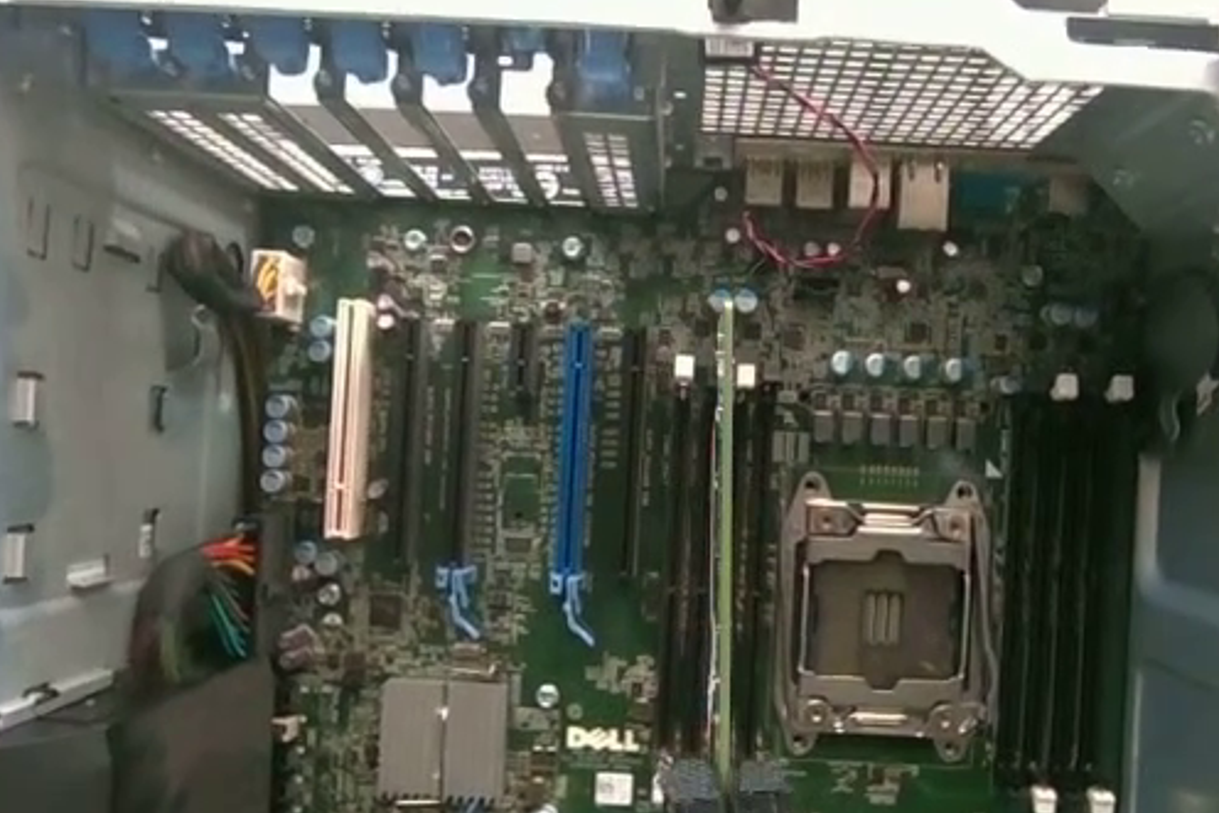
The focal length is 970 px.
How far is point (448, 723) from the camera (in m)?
0.35
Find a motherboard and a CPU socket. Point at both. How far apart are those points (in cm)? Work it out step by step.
Motherboard: at (581, 450), depth ≈ 35.0 cm
CPU socket: at (885, 622), depth ≈ 35.4 cm
Difference in the image plane ≈ 12.8 cm
Depth difference = 35.4 - 35.0 = 0.4 cm
Distance = √(difference in the image plane² + depth difference²) = √(12.8² + 0.4²) = 12.8 cm
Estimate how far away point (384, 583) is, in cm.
35.7
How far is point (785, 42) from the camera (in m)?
0.21
